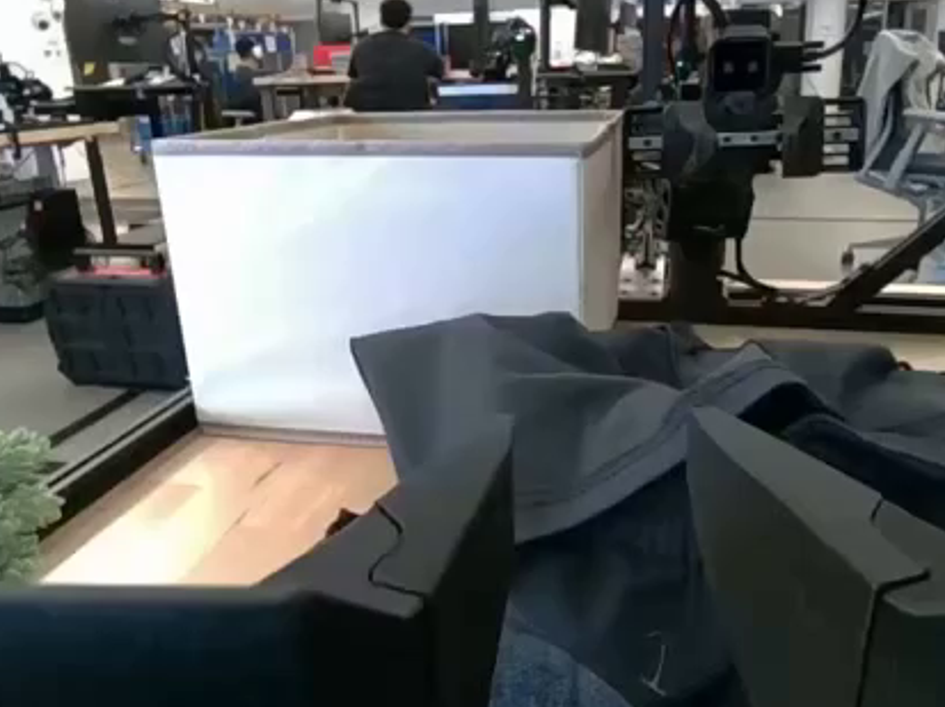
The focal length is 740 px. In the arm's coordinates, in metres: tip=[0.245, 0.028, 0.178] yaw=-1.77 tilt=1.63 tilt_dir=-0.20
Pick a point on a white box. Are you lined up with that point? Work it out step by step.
White box: at (362, 225)
Spot straight below the gripper: below the picture
Error right in the picture ~ -0.125 m
Error up in the picture ~ 0.376 m
Picture right, in the arm's axes = (cos(yaw), sin(yaw)) = (cos(-1.77), sin(-1.77)) = (-0.198, -0.980)
Picture up, in the arm's axes = (-sin(yaw), cos(yaw)) = (0.980, -0.198)
Move = error right * picture right + error up * picture up = -0.125 * (-0.198, -0.980) + 0.376 * (0.980, -0.198) = (0.393, 0.048) m
Target = tip + move = (0.245, 0.028) + (0.393, 0.048) = (0.638, 0.076) m
Length of the move = sqrt(0.393**2 + 0.048**2) = 0.396 m
Lined up (within 0.02 m)? 0.396 >= 0.02, so no
